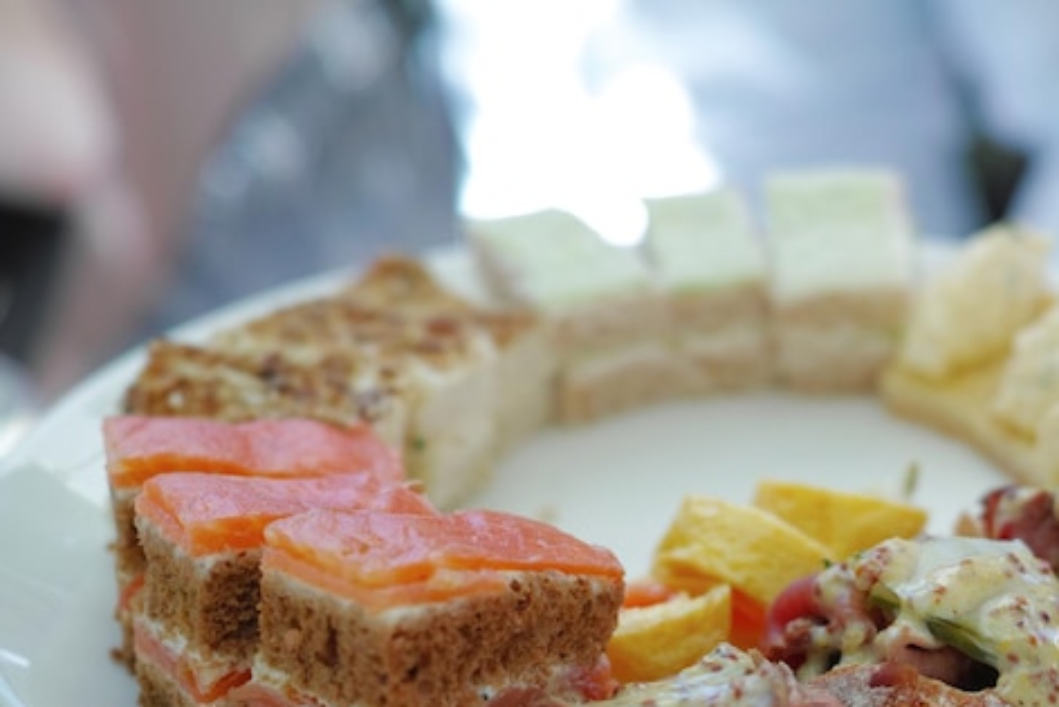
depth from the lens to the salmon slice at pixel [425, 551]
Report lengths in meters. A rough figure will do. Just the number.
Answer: 0.37
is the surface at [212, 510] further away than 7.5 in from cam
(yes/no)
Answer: Yes.
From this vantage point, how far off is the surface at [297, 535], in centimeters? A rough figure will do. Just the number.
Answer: 38
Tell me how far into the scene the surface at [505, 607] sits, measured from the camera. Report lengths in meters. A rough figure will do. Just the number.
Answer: 0.38
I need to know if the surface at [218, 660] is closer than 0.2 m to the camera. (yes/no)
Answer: No.
